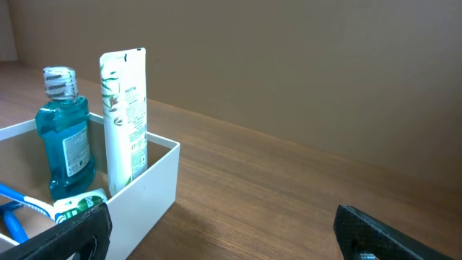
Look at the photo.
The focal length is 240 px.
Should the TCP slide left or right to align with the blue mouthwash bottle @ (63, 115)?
Left.
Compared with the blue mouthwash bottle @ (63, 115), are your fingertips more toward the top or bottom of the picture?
Bottom.
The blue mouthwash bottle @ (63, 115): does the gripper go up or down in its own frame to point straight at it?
Down.
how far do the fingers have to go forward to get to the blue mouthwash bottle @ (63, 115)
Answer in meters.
0.177 m.
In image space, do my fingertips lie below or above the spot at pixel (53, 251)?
Above.
